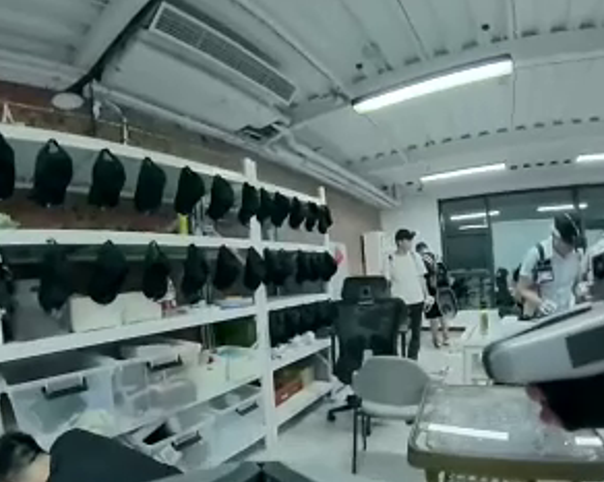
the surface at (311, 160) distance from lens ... 3.40 meters
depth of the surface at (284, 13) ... 1.83 meters
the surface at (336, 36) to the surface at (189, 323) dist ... 2.12 meters
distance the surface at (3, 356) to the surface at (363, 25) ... 2.65 meters
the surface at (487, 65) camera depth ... 1.85 meters
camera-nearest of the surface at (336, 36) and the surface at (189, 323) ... the surface at (189, 323)
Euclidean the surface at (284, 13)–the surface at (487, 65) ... 1.30 meters
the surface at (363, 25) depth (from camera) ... 1.99 meters
